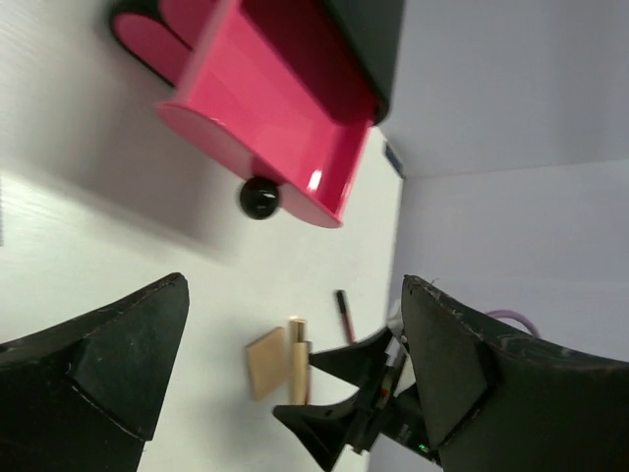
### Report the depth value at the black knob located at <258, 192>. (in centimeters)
Around 25.6 centimeters.

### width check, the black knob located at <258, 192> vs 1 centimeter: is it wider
Yes.

